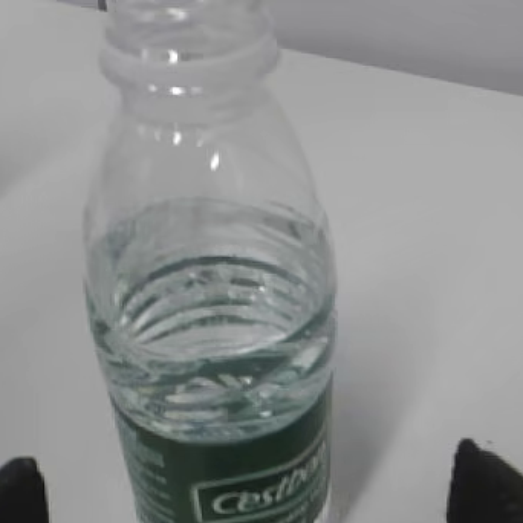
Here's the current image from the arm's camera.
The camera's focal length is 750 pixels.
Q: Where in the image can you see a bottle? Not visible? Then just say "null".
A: (224, 369)
